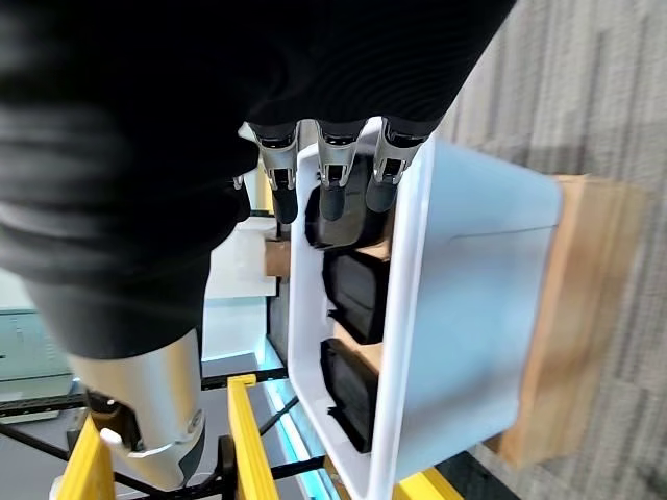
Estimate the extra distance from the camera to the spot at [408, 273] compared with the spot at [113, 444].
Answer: 23.9 cm
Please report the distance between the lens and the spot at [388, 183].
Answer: 15.5 cm
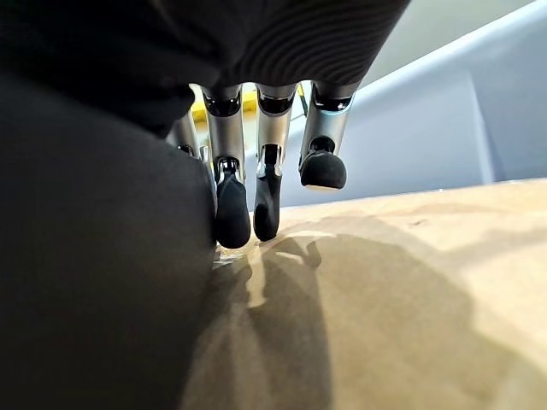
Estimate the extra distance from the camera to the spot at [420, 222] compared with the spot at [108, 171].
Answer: 5.2 cm
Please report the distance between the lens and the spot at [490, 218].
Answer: 9.7 cm
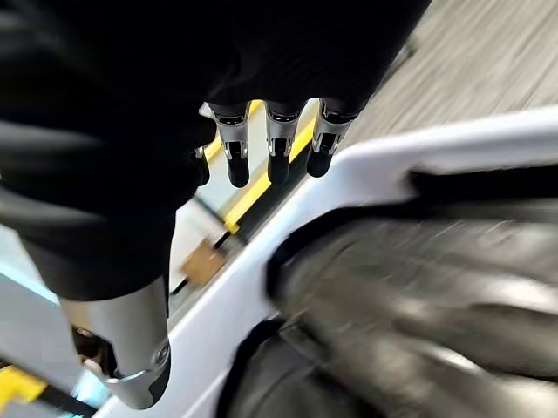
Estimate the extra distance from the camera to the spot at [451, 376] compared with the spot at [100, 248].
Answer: 7.9 cm
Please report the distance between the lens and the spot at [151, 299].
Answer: 7.1 cm
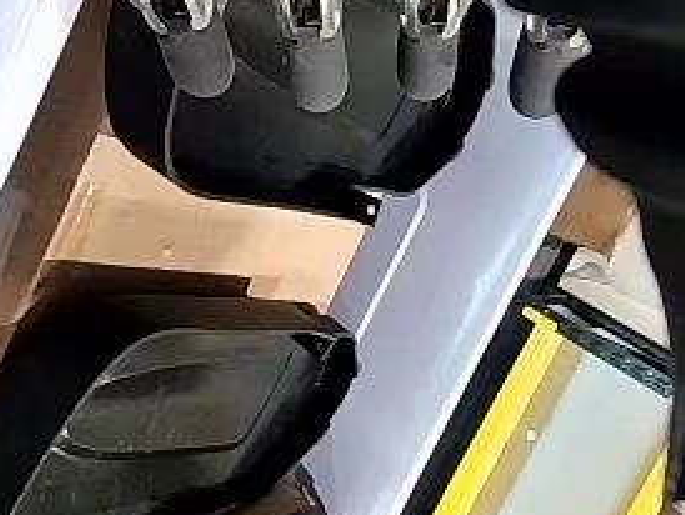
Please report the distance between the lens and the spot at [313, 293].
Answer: 47.3 cm
